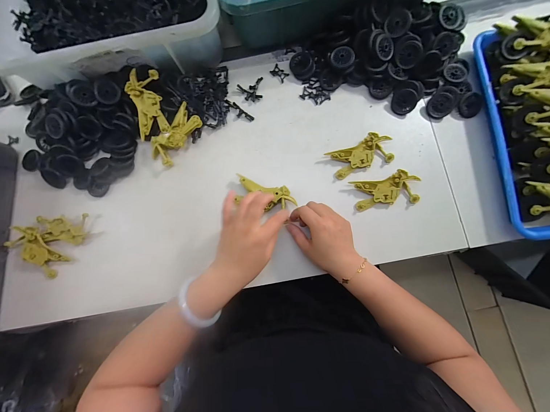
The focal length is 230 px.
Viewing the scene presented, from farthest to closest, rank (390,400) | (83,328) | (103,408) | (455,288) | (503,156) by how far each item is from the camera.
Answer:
(455,288)
(83,328)
(503,156)
(103,408)
(390,400)

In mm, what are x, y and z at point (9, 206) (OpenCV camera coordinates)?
(-456, 1, 397)

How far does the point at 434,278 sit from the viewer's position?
110.4cm

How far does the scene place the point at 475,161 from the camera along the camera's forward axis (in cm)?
36.9

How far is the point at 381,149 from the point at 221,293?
1.074ft

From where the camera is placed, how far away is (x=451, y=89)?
0.37 meters

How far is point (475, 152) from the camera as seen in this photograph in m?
0.37

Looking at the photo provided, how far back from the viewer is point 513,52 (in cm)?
34.3

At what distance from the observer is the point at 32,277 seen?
0.38m

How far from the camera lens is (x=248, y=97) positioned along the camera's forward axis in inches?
15.89

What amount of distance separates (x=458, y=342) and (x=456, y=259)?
0.98 metres

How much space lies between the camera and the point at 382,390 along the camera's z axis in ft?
0.63

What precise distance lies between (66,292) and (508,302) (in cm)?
149.1

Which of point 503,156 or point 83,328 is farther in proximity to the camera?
point 83,328

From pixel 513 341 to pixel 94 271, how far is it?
1.57 meters

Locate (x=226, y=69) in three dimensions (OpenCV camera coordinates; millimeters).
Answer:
(-85, -242, 411)

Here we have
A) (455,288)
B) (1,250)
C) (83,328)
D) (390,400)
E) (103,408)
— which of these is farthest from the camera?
(455,288)

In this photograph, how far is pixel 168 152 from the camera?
0.40m

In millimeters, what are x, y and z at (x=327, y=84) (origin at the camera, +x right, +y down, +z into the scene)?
(89, -208, 396)

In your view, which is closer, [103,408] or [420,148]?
[103,408]

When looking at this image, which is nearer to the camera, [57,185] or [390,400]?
[390,400]

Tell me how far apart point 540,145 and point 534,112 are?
0.05m

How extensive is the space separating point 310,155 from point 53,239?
0.45 meters
